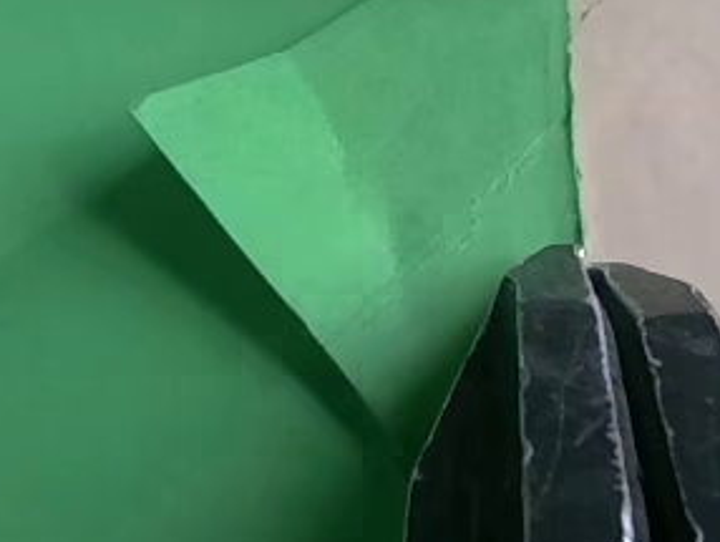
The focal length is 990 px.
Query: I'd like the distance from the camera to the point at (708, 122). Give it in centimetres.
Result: roughly 11.2 cm
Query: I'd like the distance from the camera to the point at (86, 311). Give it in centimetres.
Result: roughly 10.7 cm
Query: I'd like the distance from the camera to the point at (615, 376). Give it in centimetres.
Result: roughly 7.3 cm
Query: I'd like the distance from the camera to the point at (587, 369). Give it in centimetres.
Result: roughly 7.2 cm
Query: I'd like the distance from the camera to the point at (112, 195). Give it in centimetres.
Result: roughly 11.2 cm
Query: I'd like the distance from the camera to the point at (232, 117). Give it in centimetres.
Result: roughly 11.3 cm
